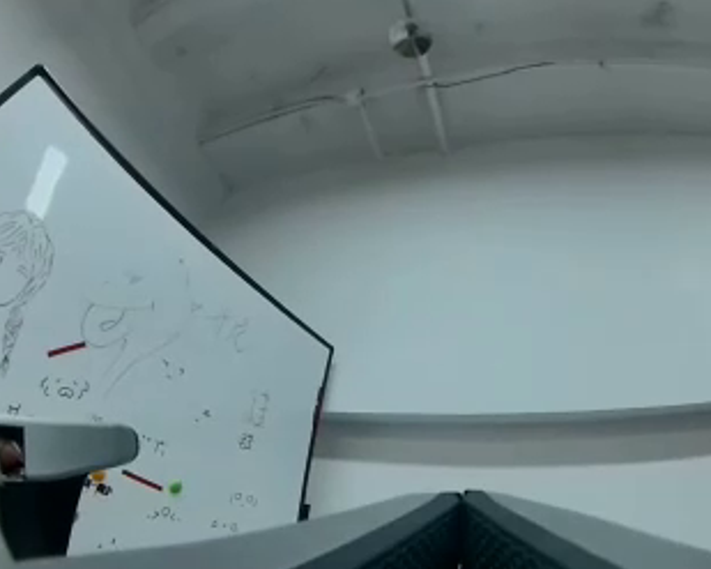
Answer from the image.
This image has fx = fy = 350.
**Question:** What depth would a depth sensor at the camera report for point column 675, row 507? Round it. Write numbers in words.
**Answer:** Sixty-three centimetres

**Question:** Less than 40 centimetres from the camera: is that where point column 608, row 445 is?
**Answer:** Nope

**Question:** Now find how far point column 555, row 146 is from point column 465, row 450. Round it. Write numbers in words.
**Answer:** One hundred sixty-four centimetres

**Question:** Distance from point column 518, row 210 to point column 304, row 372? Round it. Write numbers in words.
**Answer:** One hundred thirteen centimetres

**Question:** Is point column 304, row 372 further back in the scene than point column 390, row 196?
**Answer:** Nope

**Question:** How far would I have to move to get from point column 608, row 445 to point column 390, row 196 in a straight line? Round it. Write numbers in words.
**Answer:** One hundred fifty-six centimetres

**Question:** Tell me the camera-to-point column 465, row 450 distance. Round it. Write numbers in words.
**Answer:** One hundred seven centimetres

